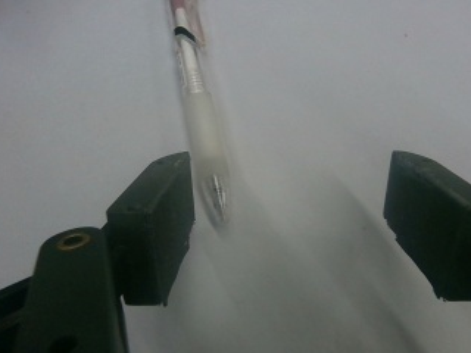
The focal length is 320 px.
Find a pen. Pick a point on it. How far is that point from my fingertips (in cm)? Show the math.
Where the fingertips would meet: at (292, 194), depth ≈ 11.2 cm
Pen: at (209, 165), depth ≈ 12.2 cm
Ahead = object depth - fingertip depth = 12.2 - 11.2 = 1.0 cm
Right of the fingertips ≈ -3.1 cm
Down from the fingertips ≈ -1.1 cm
Total distance = sqrt(ahead^2 + right^2 + down^2) = sqrt(1.0^2 + (-3.1)^2 + (-1.1)^2) = 3.4 cm
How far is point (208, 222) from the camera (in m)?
0.113
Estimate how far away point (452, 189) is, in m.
0.072
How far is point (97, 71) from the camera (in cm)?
14.7
